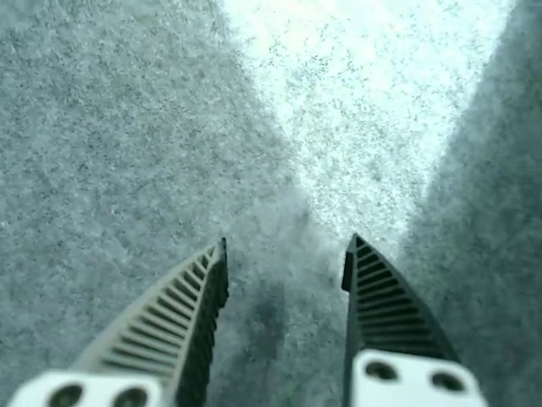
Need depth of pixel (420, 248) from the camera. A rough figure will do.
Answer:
17 centimetres.
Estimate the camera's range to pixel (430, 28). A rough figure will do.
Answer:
16 centimetres.
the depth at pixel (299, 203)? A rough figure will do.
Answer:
16 centimetres.
